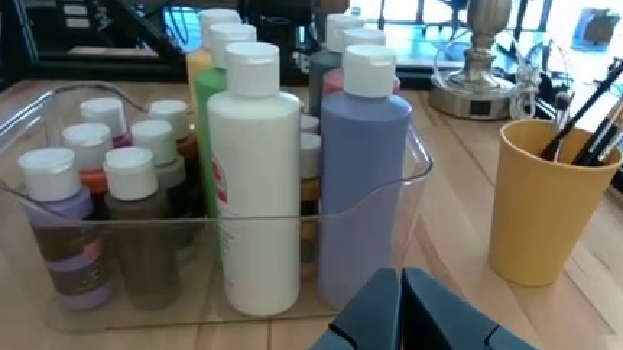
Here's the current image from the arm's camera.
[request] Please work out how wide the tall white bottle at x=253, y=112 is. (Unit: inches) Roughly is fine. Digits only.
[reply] 2
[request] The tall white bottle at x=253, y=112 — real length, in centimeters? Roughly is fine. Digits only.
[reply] 16
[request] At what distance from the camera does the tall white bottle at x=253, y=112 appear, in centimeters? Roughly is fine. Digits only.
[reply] 23
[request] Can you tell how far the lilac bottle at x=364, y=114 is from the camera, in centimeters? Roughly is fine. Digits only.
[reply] 24
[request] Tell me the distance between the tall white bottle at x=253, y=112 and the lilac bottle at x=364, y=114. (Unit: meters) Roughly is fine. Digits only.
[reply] 0.06
